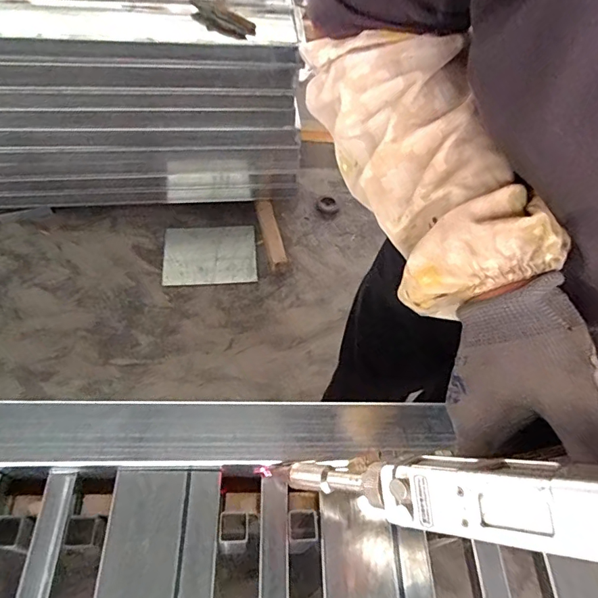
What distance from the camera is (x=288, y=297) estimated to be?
146.4 cm

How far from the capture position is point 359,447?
353 mm

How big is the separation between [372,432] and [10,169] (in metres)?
1.518

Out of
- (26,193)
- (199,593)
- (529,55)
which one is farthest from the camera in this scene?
(26,193)

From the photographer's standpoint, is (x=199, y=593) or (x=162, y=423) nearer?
(x=199, y=593)

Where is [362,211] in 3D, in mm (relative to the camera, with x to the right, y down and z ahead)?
(237, -328, 1706)

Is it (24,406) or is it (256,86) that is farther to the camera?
(256,86)

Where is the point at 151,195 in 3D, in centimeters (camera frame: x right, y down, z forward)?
(-50.0, -35.1, 155.0)

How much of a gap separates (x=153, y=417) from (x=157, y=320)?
3.588 ft

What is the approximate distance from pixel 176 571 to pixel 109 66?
1232mm

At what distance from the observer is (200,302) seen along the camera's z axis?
144.1cm

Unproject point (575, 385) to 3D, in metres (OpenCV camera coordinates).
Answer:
(0.143, 0.045, 0.236)

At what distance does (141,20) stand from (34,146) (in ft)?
1.574

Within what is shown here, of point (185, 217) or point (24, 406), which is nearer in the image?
point (24, 406)

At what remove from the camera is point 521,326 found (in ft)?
0.811

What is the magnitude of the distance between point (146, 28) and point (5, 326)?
93.5 centimetres

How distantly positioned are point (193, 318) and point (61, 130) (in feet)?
2.150

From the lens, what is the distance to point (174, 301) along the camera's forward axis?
1.443m

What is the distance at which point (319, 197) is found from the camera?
1.708m

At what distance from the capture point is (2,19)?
123.7 cm

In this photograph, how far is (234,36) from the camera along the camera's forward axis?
3.856 feet

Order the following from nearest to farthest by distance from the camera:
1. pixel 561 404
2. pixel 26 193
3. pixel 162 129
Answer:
pixel 561 404 → pixel 162 129 → pixel 26 193

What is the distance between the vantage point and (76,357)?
1.311m
